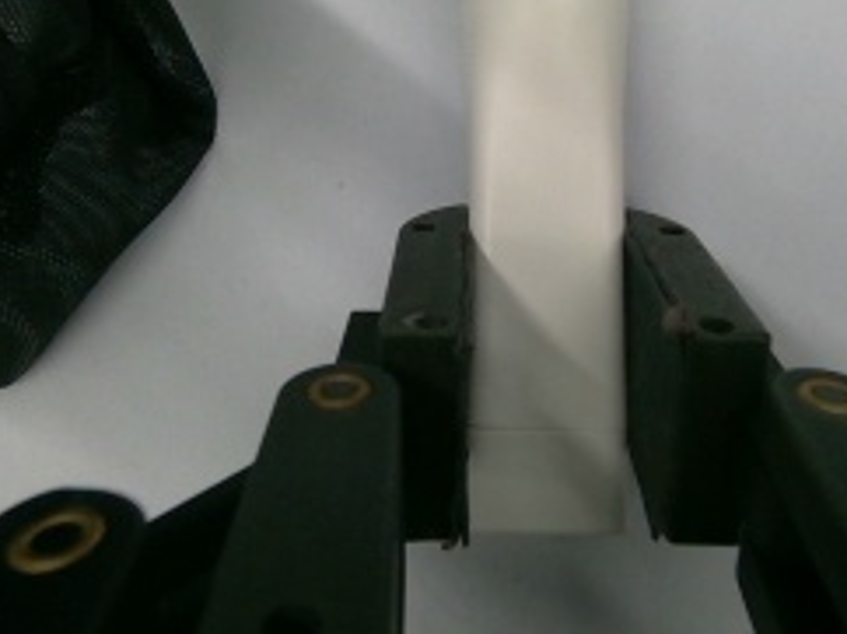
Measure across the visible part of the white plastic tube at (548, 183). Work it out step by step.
Physical size ≈ 1.7 cm
Endpoints: (474, 183), (621, 183)
Apparent size = 621 - 474 = 147 px
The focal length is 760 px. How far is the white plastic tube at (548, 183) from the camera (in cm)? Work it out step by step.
Distance from the camera = focal length × physical size / apparent size = 760 × 1.7 / 147 = 8.8 cm
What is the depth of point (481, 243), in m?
0.084
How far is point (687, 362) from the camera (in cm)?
6.9
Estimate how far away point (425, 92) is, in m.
0.122
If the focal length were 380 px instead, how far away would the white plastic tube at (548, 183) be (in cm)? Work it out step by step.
Distance from the camera = focal length × physical size / apparent size = 380 × 1.7 / 147 = 4.4 cm
